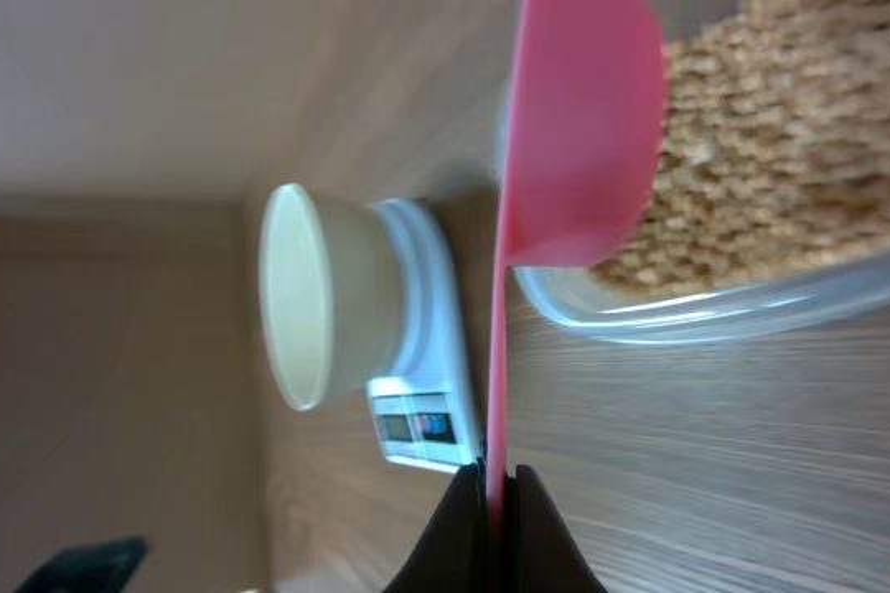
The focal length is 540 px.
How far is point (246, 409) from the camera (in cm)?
107.2
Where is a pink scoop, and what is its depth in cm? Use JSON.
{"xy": [587, 104], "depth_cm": 10.6}
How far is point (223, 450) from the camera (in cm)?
103.5
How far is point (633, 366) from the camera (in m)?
0.27
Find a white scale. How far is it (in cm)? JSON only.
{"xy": [422, 402], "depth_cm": 41.2}
